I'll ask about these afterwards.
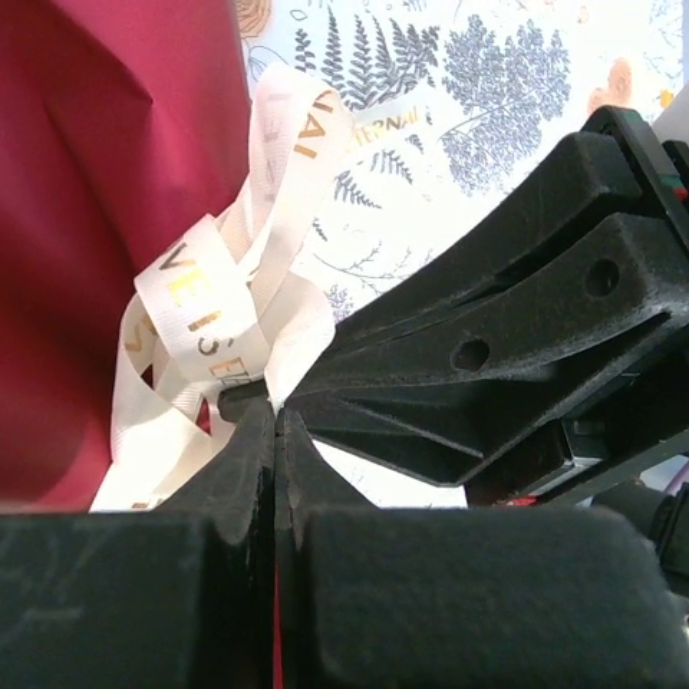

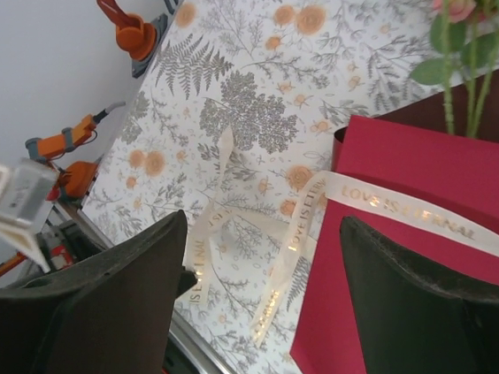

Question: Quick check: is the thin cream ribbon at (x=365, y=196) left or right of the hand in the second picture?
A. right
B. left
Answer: A. right

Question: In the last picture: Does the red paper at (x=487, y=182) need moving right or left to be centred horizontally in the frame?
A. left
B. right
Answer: A. left

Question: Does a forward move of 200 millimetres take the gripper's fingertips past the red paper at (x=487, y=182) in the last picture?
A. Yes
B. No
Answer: A. Yes

